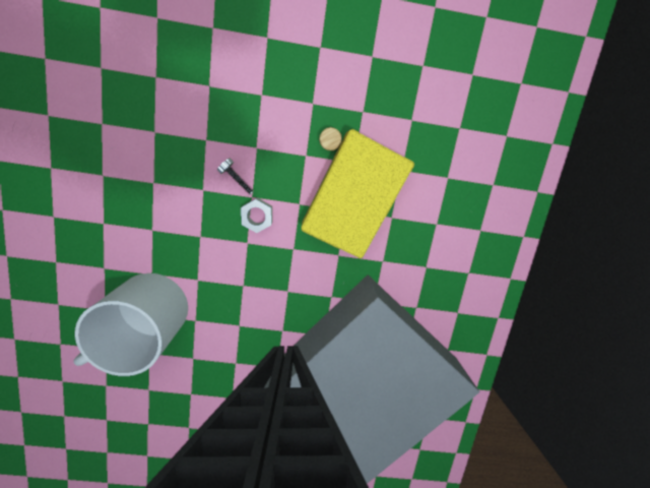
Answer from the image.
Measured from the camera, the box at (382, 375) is 37.9 cm away.
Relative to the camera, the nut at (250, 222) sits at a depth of 38.4 cm.
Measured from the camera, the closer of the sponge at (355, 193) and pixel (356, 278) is the sponge at (355, 193).
